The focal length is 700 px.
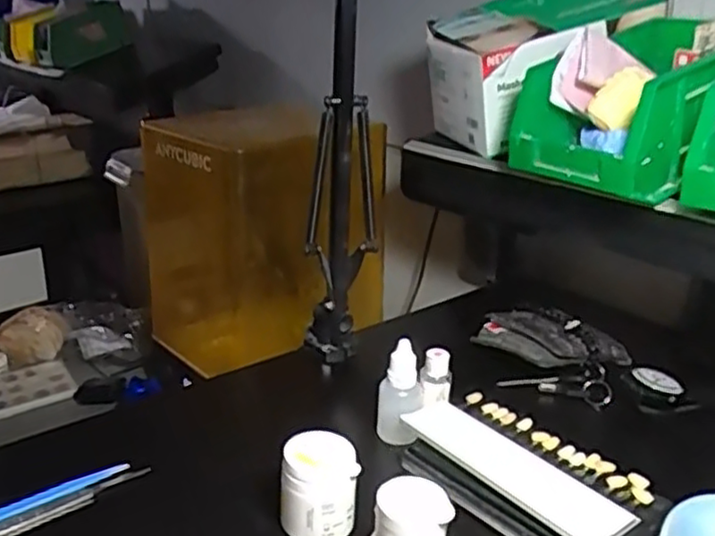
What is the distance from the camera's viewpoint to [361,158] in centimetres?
57.4

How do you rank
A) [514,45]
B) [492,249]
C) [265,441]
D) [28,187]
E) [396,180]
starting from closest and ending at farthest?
[265,441], [514,45], [492,249], [396,180], [28,187]

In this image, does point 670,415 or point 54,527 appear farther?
point 670,415

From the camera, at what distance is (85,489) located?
1.454ft

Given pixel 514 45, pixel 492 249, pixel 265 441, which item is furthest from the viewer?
pixel 492 249

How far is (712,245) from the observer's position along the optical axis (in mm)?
493

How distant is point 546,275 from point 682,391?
27.2cm

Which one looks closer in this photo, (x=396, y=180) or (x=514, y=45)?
(x=514, y=45)

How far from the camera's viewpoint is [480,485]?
453 millimetres

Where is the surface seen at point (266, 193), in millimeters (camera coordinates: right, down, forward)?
(-95, -78, 724)

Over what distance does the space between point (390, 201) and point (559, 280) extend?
243mm

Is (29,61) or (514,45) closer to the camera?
(514,45)

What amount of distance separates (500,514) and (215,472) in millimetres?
196

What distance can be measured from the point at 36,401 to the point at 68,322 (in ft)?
0.390

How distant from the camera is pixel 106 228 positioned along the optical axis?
1.096 meters

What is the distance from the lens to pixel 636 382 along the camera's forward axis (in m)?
0.574

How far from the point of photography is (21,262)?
1073 mm

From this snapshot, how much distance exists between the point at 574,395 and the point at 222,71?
3.026ft

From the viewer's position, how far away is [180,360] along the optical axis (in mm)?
866

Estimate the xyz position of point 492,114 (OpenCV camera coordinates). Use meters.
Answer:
(0.108, -0.125, 0.585)

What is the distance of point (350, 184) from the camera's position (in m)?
0.577

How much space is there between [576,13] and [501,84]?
0.334 ft

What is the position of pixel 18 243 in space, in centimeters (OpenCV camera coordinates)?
(-53.6, -3.9, 106.1)
